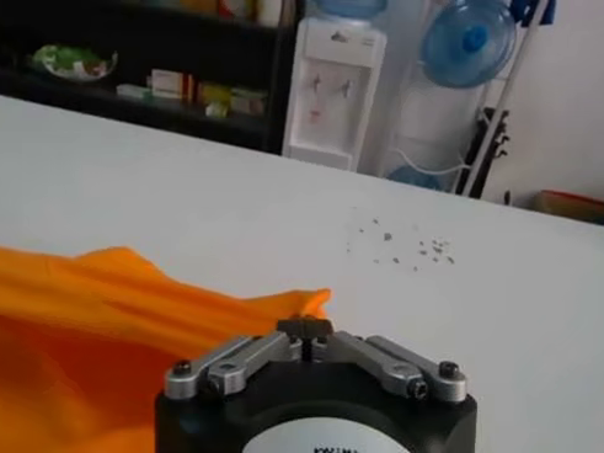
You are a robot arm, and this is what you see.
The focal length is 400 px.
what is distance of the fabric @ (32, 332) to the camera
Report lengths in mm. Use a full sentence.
The depth of the fabric @ (32, 332) is 271 millimeters.
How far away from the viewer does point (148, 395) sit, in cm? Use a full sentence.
The distance between the lens and point (148, 395) is 26.1 centimeters.
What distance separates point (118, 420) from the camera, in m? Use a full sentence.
The distance between the lens and point (118, 420) is 0.233 meters.
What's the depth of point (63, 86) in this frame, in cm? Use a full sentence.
The estimated depth of point (63, 86) from the camera is 170.1 centimeters.
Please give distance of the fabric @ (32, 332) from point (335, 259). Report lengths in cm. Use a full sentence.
The distance separating the fabric @ (32, 332) and point (335, 259) is roughly 26.2 centimeters.
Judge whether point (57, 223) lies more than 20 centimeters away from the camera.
yes
